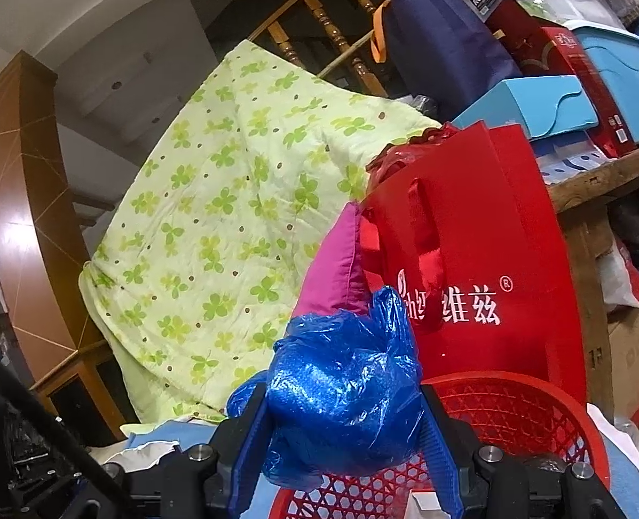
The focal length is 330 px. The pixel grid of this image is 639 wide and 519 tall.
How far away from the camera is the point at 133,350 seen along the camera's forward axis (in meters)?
1.045

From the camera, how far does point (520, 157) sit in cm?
23.9

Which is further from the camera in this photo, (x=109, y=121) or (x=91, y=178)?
(x=91, y=178)

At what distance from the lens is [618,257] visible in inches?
18.77

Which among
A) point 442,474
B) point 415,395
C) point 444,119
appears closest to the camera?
point 442,474

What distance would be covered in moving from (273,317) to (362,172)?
0.637 metres

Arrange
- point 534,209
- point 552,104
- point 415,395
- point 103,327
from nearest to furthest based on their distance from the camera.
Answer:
point 415,395
point 534,209
point 552,104
point 103,327

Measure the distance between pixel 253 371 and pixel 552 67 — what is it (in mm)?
1147

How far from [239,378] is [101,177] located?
323.5 cm

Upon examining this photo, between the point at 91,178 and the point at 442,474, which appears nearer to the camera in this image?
the point at 442,474

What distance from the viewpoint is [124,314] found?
113.7cm

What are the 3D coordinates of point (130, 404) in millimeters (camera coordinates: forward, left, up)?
(1119, 811, -576)

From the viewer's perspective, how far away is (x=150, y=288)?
1.166m

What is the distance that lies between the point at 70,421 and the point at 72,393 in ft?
0.466

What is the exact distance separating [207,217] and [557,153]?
44.06 inches

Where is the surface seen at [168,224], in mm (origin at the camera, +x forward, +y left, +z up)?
(1204, 597, 153)

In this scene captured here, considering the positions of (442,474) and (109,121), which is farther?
(109,121)

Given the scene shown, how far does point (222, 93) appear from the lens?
1253 mm

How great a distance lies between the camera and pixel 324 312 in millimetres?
441

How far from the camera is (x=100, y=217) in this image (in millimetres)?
3637

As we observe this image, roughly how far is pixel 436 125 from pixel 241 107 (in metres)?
0.775

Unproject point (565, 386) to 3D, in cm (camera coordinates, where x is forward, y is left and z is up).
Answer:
(22.9, -23.2, -11.3)

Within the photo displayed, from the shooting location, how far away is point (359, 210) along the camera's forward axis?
456 mm
